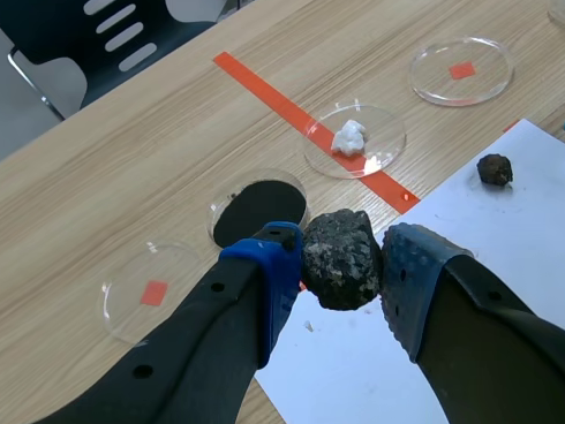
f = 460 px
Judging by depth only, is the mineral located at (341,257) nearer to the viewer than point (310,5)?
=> yes
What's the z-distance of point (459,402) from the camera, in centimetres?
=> 10.0 centimetres
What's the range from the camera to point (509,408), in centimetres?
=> 8.1 centimetres
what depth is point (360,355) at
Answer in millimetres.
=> 290 millimetres
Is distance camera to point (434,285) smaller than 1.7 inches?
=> no
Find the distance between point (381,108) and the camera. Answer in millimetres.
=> 420 millimetres
